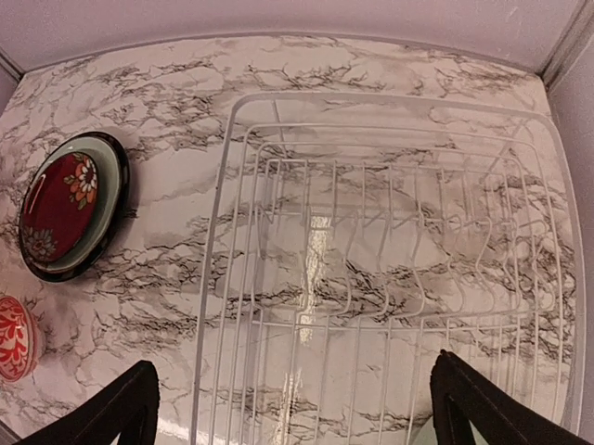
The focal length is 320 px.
Hey, is the red plate seen at x=60, y=201 within 0.7 metres of your fingertips right now? Answer yes or no.
Yes
Tell me the distance from the camera to the red-rimmed white bowl seen at x=21, y=338. [m] Round it.
Somewhere near 0.27 metres.
What lateral correction lines the TCP up with the red-rimmed white bowl seen at x=21, y=338 (m)? Round it.
About 0.32 metres to the left, I think.
